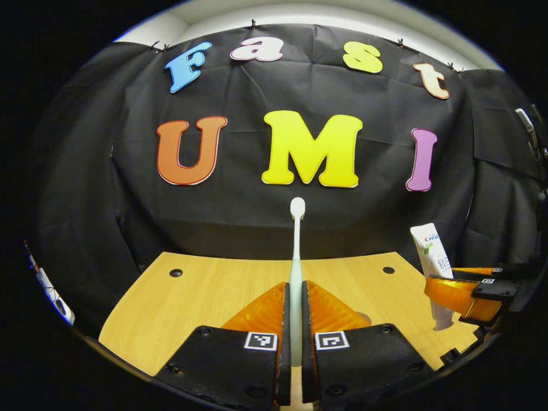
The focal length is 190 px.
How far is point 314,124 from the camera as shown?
56.0 centimetres

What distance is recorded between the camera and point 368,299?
1.384ft

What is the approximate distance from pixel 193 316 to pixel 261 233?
39.1 cm

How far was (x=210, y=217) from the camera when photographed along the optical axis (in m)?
0.63

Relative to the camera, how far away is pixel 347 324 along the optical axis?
0.06 metres

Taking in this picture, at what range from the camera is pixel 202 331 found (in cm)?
5.7

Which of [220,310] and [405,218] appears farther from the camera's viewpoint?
[405,218]

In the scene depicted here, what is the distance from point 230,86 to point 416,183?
2.786 ft

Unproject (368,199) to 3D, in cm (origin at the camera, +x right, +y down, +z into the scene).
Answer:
(34.0, -2.7, 59.6)

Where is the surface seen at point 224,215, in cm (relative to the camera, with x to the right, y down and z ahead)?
(-17.7, 3.9, 62.7)

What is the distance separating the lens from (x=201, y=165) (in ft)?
1.98

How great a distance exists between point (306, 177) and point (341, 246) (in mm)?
335

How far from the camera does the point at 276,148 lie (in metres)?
0.59

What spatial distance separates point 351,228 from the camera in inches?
24.82

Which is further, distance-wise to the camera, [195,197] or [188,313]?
[195,197]

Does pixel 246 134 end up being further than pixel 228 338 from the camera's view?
Yes

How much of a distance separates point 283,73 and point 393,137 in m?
0.50
